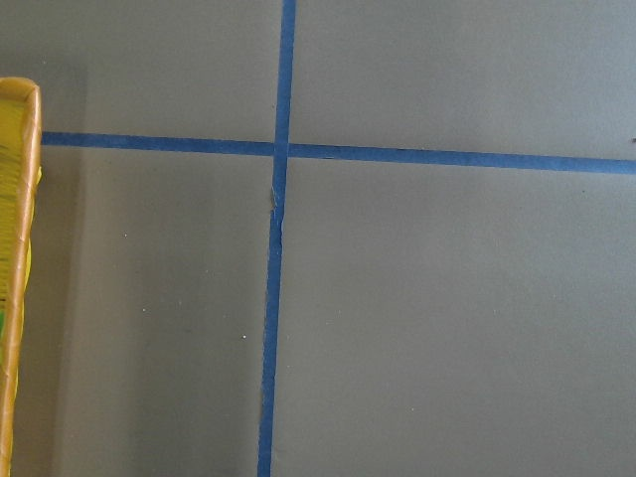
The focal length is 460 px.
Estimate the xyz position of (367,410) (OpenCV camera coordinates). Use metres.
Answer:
(0.036, 0.130, 0.344)

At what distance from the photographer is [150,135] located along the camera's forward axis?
341mm

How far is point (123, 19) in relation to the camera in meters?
0.340

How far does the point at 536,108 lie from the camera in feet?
1.116

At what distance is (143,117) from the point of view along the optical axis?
1.120 feet

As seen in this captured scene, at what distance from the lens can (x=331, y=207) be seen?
0.343m

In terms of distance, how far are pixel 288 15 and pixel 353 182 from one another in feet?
0.435

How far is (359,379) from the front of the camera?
34.4 centimetres

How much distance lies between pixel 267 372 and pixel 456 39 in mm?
285

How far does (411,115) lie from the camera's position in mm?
341

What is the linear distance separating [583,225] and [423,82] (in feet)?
0.522

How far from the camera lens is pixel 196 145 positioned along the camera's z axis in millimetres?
342

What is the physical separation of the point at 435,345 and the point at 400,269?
62 mm

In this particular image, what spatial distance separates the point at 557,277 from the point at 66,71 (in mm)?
397

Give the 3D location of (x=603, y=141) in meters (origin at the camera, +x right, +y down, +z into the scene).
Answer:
(0.211, -0.071, 0.340)

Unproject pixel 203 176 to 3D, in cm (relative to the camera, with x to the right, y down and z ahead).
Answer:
(-8.6, -4.5, 34.2)

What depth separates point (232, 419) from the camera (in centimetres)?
34.4
